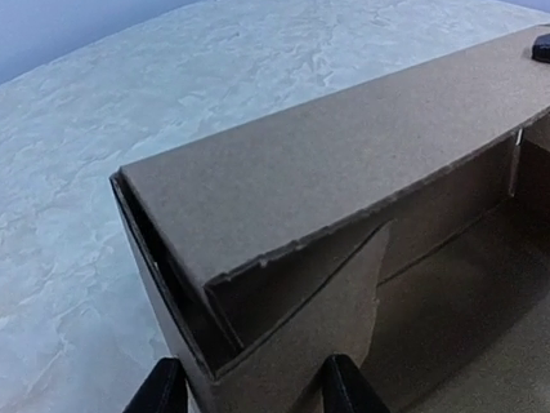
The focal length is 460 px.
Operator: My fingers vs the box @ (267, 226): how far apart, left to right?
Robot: Right: 0.2 centimetres.
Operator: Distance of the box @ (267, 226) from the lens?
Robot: Approx. 7.4 centimetres.
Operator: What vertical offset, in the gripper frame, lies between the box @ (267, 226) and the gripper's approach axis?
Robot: Up: 4.3 centimetres.
